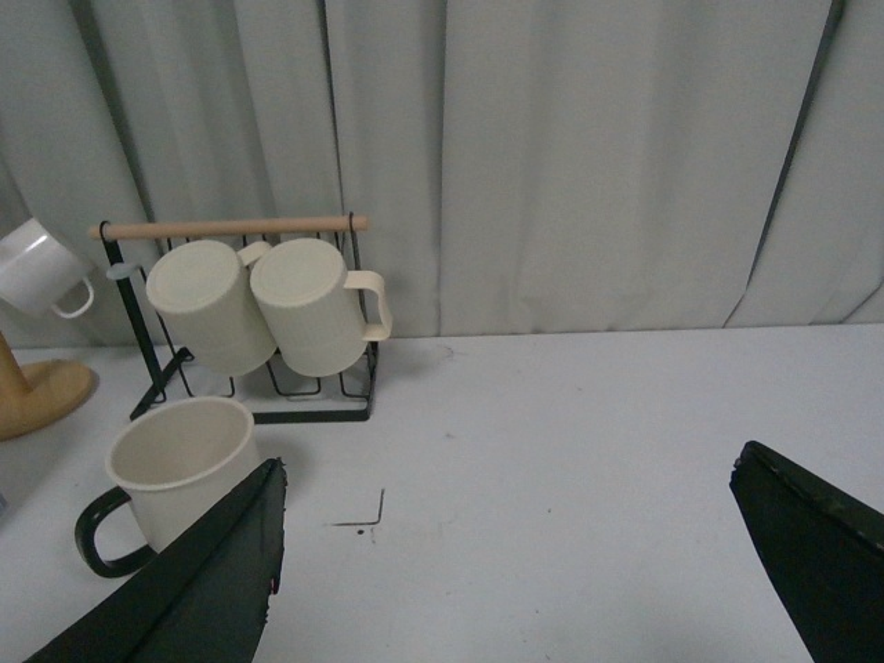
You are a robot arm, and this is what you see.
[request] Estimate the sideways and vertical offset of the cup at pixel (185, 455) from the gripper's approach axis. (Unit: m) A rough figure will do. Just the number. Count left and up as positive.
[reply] (0.21, -0.22)
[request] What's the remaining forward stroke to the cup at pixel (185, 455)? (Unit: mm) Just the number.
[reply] 243
